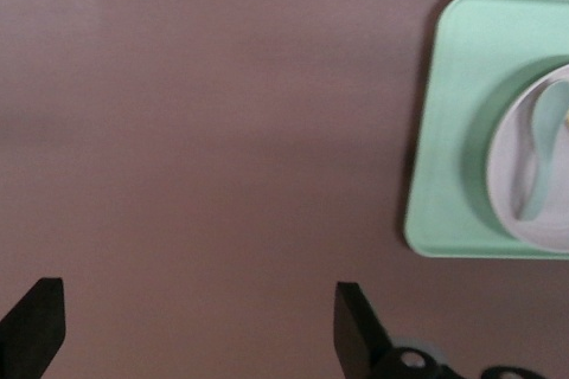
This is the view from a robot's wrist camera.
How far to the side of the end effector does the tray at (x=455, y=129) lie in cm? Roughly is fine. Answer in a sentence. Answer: Compared with the fingertips, the tray at (x=455, y=129) sits off to the side by 23cm right.
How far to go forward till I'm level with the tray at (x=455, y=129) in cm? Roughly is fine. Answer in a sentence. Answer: Along the gripper's pointing direction, the tray at (x=455, y=129) lies ahead of the fingertips by 29cm.
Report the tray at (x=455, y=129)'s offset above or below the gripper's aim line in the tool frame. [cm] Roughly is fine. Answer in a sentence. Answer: From the hand camera's perspective, the tray at (x=455, y=129) is offset from the gripper centerline by 4cm up.
